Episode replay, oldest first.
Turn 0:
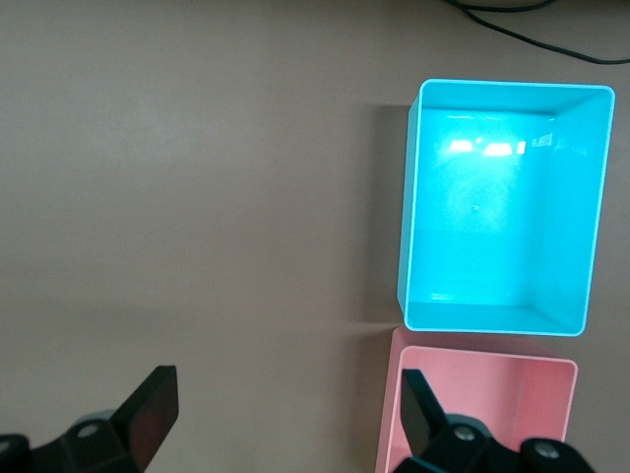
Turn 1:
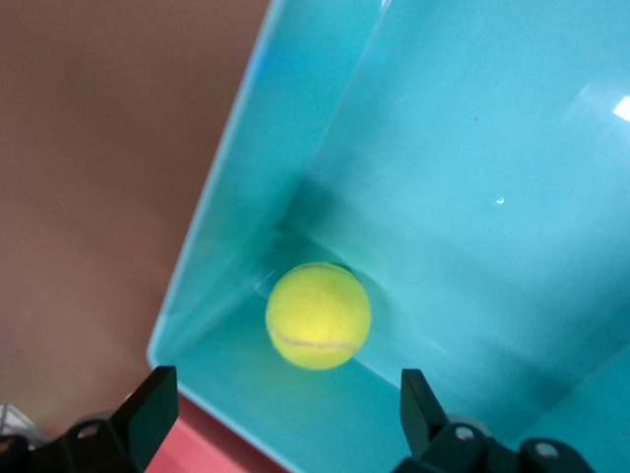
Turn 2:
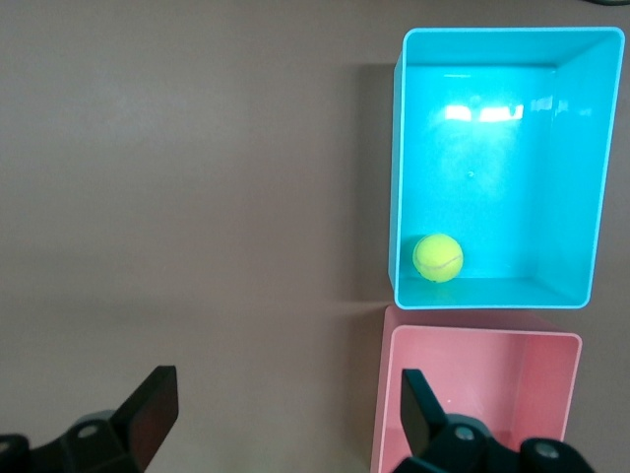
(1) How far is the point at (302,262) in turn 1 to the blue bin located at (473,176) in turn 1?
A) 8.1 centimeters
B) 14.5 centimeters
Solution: B
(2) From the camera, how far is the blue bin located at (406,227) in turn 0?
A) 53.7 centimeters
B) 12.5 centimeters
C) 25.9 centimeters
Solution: A
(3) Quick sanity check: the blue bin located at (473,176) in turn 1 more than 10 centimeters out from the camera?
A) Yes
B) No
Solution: A
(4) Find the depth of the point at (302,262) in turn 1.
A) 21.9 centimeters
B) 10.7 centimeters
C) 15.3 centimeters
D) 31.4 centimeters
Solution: D
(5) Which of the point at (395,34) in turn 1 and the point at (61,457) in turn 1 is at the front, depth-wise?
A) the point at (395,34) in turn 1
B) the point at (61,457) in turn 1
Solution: B
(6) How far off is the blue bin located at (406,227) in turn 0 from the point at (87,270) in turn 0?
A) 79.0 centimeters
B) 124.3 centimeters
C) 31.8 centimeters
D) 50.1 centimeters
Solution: D
